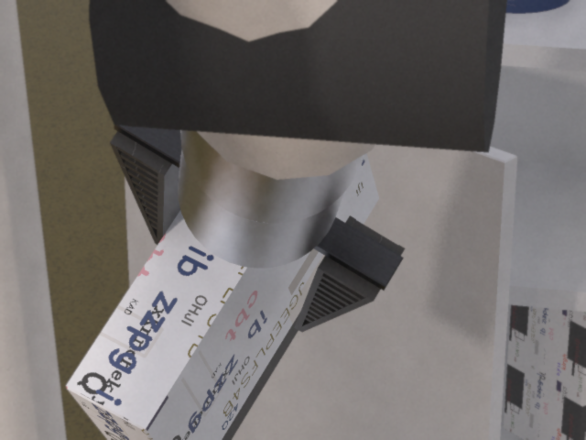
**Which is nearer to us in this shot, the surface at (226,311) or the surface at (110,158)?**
The surface at (226,311).

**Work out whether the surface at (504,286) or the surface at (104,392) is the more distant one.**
The surface at (504,286).

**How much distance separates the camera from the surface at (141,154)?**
65.1 centimeters.

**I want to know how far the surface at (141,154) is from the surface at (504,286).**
60.9 centimeters.

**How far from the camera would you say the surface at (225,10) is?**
41.8 centimeters.

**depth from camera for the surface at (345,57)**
43.0 centimeters.

